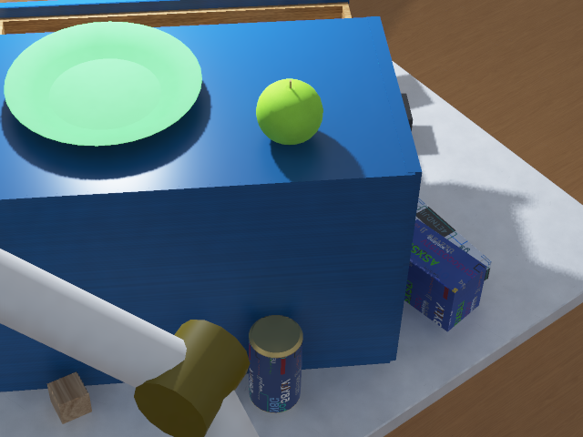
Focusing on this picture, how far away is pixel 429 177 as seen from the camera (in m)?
1.797

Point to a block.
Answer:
(69, 397)

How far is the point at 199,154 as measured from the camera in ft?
4.328

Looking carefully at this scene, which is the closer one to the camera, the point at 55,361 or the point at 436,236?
the point at 55,361

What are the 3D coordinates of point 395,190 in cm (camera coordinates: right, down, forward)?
(11.7, -3.1, 131.8)

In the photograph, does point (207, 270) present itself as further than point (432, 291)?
No

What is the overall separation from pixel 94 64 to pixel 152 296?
290 millimetres

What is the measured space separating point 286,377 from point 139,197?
310 mm

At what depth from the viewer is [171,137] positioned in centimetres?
133.9

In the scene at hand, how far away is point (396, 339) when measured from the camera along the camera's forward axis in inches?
59.77

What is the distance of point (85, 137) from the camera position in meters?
1.313

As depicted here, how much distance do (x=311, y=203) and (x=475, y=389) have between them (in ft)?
3.953

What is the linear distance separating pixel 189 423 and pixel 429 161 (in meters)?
0.959

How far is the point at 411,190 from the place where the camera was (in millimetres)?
1321

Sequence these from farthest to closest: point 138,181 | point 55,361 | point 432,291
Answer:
point 432,291 → point 55,361 → point 138,181

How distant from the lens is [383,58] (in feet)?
4.749

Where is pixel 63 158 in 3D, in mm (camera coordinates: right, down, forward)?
(-254, -66, 1309)

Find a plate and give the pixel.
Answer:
(103,83)

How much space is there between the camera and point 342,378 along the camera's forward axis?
60.18 inches
